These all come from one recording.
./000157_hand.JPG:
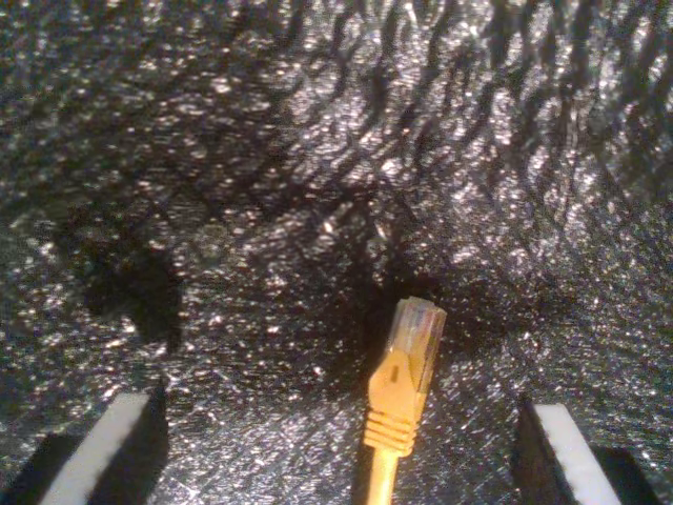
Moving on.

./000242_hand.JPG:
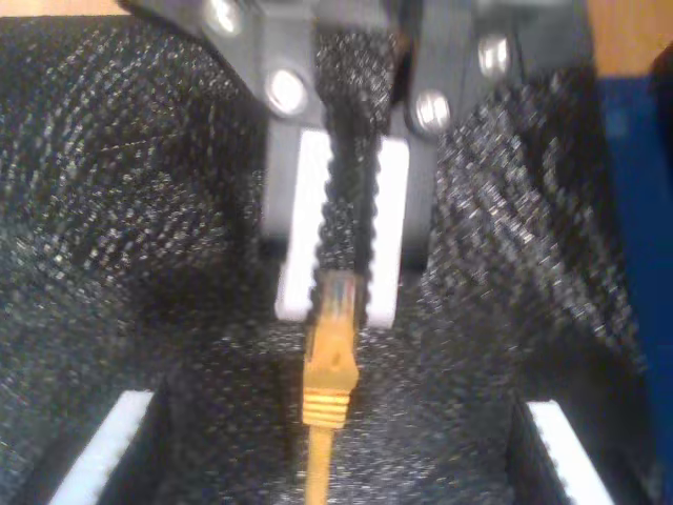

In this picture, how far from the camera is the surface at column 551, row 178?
20.0in.

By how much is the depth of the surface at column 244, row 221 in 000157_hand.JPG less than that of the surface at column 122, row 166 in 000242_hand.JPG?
12.4in.

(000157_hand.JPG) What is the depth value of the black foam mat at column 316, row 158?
5.8in.

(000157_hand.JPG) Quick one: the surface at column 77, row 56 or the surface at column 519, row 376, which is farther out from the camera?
The surface at column 519, row 376.

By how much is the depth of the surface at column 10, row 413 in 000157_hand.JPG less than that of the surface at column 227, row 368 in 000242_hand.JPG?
11.4in.

